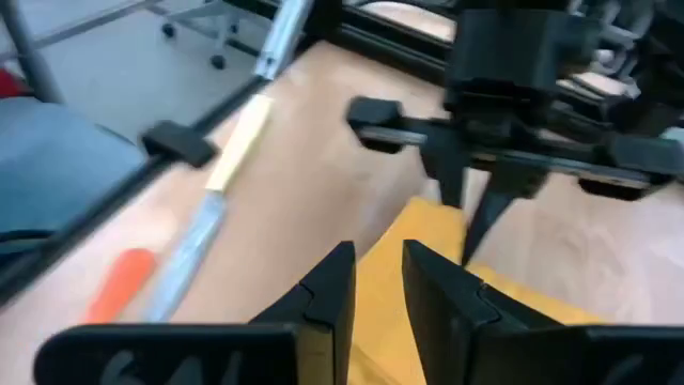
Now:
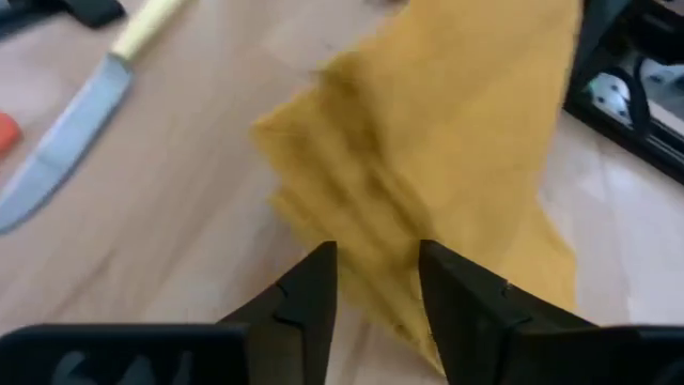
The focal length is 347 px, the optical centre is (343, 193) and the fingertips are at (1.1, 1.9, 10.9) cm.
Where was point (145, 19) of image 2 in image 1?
[232, 158]
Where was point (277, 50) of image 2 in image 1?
[334, 161]
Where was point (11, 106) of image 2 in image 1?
[148, 240]
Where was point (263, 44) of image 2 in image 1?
[322, 157]
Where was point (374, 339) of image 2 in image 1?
out of view
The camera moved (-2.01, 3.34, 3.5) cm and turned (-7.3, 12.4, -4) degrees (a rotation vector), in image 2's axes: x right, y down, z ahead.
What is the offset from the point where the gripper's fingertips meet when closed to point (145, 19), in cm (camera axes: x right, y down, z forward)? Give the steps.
Match in image 1: (232, 158)
Lens distortion: small
With the camera's turn undone = (232, 158) rotated by (7.3, -12.4, 4) degrees = (142, 95)
Disparity in y = 95 − 19 = 76 px
Pixels from centre = 95 − 193 = -98 px
Depth = (focal length × move down − pixels from centre × move ahead) / disparity = (347 × 3.34 − (-98) × 3.5) / 76 = (1158.98 − (-343)) / 76 = 1501.98 / 76 = 19.8 cm
Right of the camera ≈ -11.5 cm
Down from the camera ≈ -10.1 cm
From the fingertips = (right, down, depth) − fingertips = (-11.5, -10.1, 19.8) − (1.1, 1.9, 10.9) = (-12.6, -12.0, 8.9) cm
If I closed now, would that point be between the fingertips? no
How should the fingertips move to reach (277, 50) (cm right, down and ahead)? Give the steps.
Match in image 1: (334, 161)
Lens distortion: small
With the camera's turn undone = (334, 161) rotated by (7.3, -12.4, 4) degrees = (260, 111)
Disparity in y = 111 − 50 = 61 px
Pixels from centre = 111 − 193 = -82 px
Depth = (focal length × move down − pixels from centre × move ahead) / disparity = (347 × 3.34 − (-82) × 3.5) / 61 = (1158.98 − (-287)) / 61 = 1445.98 / 61 = 23.7 cm
Right of the camera = (x − centre x) × depth / focal length = (277 − 343) × 23.7 / 347 = -4.5 cm
Down from the camera = (y − centre y) × depth / focal length = (50 − 193) × 23.7 / 347 = -9.8 cm
From the fingertips = (right, down, depth) − fingertips = (-4.5, -9.8, 23.7) − (1.1, 1.9, 10.9) = (-5.6, -11.7, 12.8) cm
If I closed now, would that point be between the fingertips? no
